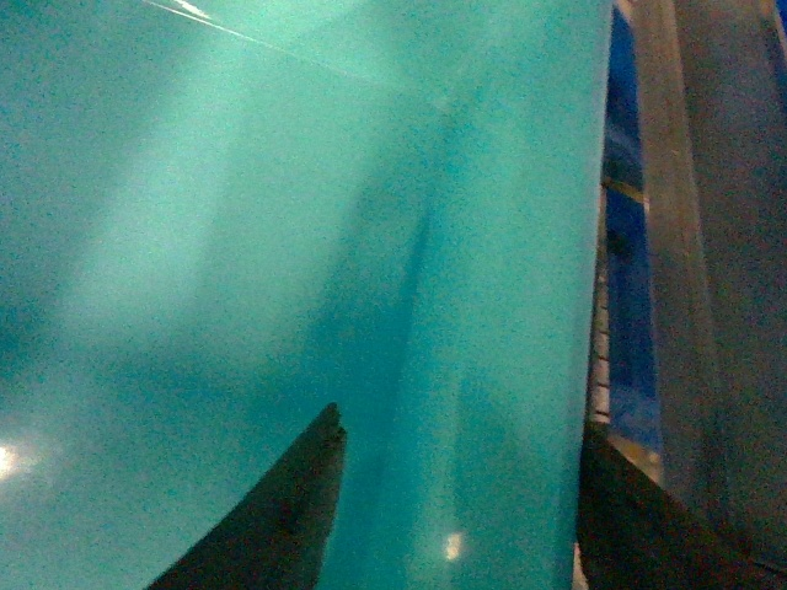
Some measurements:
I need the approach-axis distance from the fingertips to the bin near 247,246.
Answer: 69 mm
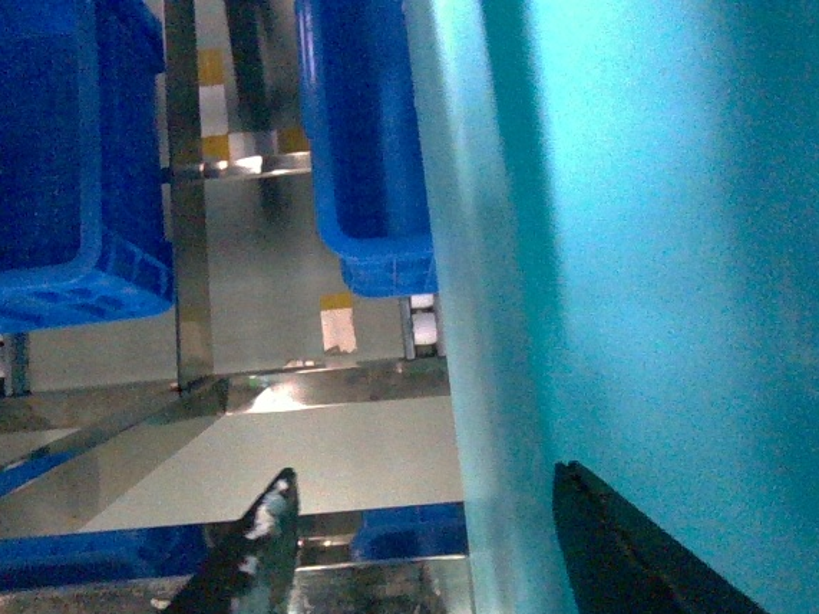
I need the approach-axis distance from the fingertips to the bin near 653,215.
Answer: 80 mm
